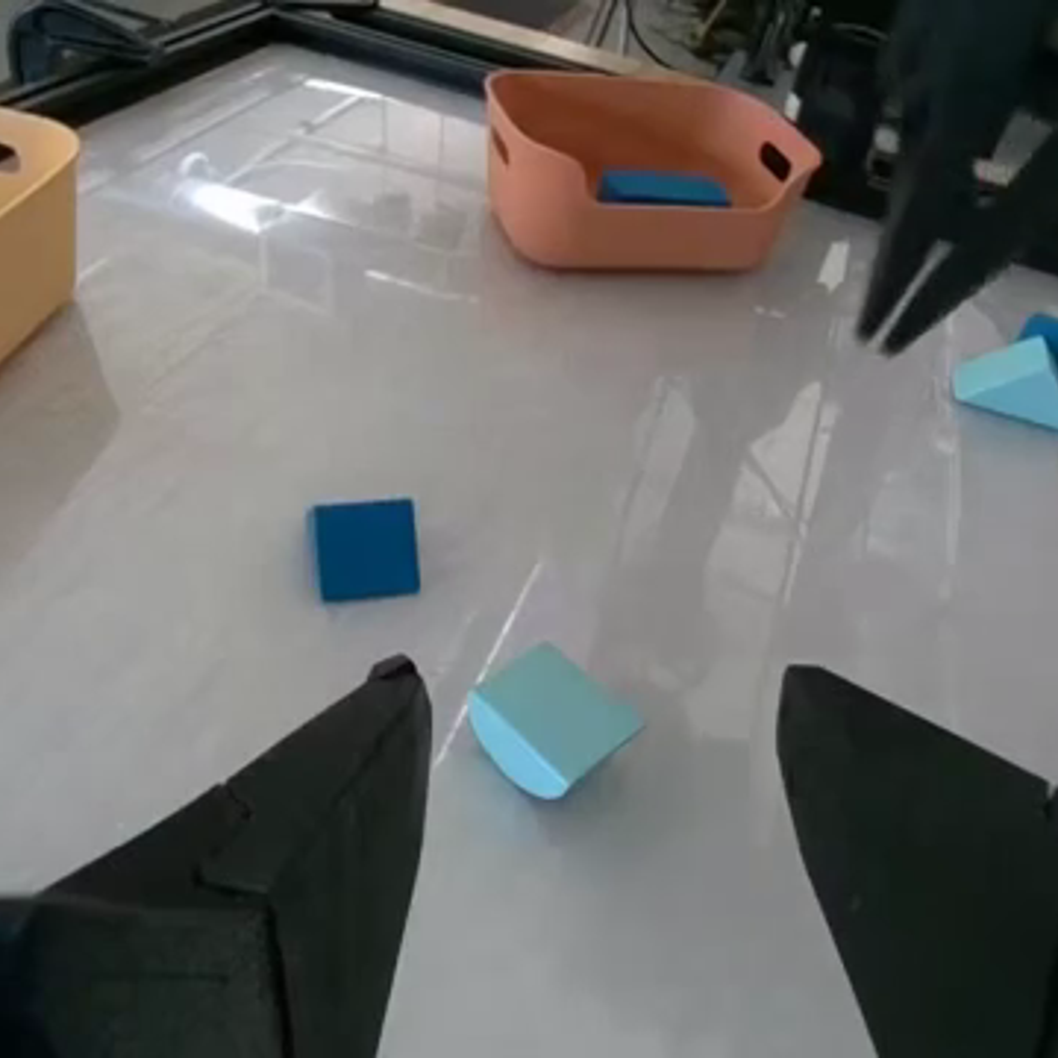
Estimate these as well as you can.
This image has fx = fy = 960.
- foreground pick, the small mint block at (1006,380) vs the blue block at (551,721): blue block
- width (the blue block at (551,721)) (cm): 3
